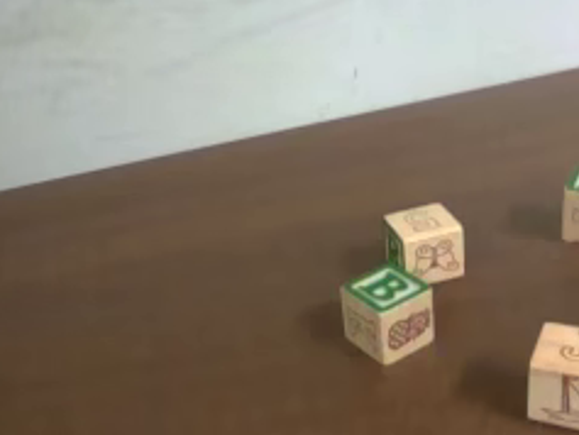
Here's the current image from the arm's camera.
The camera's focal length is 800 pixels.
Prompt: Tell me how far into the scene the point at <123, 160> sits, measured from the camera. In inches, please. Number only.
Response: 25.0

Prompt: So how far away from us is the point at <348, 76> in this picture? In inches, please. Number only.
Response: 25.2

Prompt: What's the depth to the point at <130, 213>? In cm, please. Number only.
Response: 55.6

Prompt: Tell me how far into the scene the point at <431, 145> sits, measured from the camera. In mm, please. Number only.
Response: 586

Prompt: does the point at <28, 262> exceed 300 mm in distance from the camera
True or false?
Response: True.

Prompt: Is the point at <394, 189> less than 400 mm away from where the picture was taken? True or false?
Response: False.

